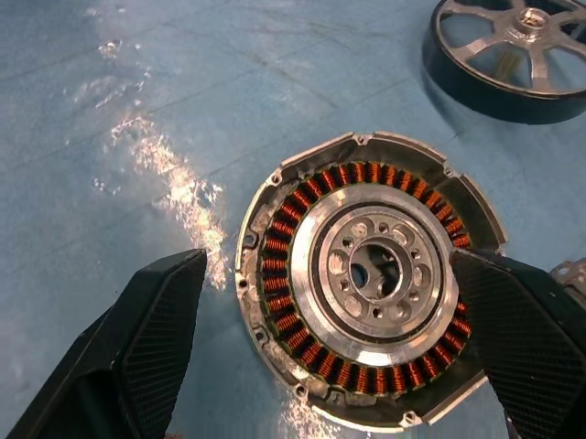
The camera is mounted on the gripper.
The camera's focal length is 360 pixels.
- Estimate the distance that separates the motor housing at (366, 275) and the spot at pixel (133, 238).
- 90 millimetres
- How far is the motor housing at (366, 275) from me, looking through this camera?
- 135 millimetres
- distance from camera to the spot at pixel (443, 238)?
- 136 millimetres
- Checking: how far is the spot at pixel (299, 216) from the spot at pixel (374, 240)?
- 30 millimetres
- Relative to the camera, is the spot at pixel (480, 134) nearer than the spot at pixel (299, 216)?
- no
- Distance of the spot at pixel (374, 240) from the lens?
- 134 millimetres
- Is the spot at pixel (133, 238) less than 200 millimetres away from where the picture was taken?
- yes
